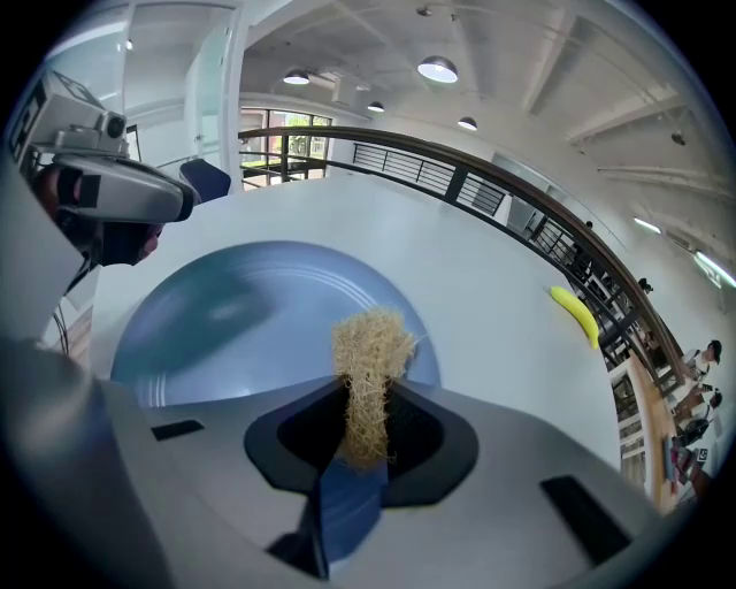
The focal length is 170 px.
Input: Of the loofah sponge seen at (370,351) and the spot at pixel (505,213), which lies nearer to the camera?
Output: Out of the loofah sponge seen at (370,351) and the spot at pixel (505,213), closest to the camera is the loofah sponge seen at (370,351).
Input: I want to know how far the loofah sponge seen at (370,351) is from the blue plate seen at (230,311).
Output: The Euclidean distance from the loofah sponge seen at (370,351) to the blue plate seen at (230,311) measures 14.9 centimeters.
Input: Need the closer of the spot at pixel (253,282) and the spot at pixel (520,241) to the camera.
Output: Of the spot at pixel (253,282) and the spot at pixel (520,241), the one in front from the camera's view is the spot at pixel (253,282).
Input: the depth at the blue plate seen at (230,311)?
Output: From the lens, the blue plate seen at (230,311) is about 14.9 centimeters away.
Input: Estimate how far from the lens the spot at pixel (427,307) is.
Output: Along the camera's viewing axis, the spot at pixel (427,307) is 20.4 centimeters out.
Input: Can you measure the spot at pixel (505,213) to the spot at pixel (253,282)?
Output: The spot at pixel (505,213) and the spot at pixel (253,282) sit about 543.3 centimeters from each other.
